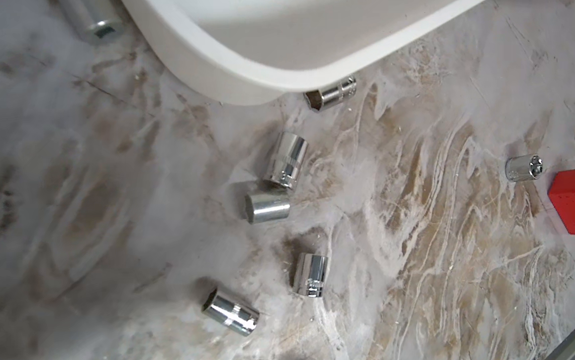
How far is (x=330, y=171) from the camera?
19.8 cm

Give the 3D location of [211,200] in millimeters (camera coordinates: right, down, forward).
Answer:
(-36, 11, 171)

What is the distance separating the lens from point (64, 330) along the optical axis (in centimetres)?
14.3

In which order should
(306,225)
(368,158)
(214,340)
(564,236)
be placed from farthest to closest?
(564,236), (368,158), (306,225), (214,340)

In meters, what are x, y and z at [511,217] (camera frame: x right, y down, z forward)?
(0.193, 0.030, 0.263)

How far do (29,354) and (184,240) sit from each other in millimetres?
69

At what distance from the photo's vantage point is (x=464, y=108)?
24.8 cm

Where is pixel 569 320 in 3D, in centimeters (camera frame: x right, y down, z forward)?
(28.6, 13.2, 28.9)

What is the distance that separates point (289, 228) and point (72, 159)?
0.10 meters

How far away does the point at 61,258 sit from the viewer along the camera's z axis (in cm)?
14.7

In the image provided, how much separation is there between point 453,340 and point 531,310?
0.347 feet

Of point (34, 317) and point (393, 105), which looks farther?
point (393, 105)

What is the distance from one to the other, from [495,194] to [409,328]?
13.0cm

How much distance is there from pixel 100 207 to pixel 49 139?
0.03 metres

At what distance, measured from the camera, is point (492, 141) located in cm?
25.9

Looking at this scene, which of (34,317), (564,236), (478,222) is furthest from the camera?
(564,236)

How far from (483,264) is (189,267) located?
0.721ft

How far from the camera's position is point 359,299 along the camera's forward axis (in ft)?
0.65

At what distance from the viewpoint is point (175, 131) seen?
0.17m

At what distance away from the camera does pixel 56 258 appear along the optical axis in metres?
0.15

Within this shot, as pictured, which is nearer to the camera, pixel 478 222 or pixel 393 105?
pixel 393 105

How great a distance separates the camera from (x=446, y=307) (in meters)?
0.22

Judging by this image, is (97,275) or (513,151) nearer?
(97,275)
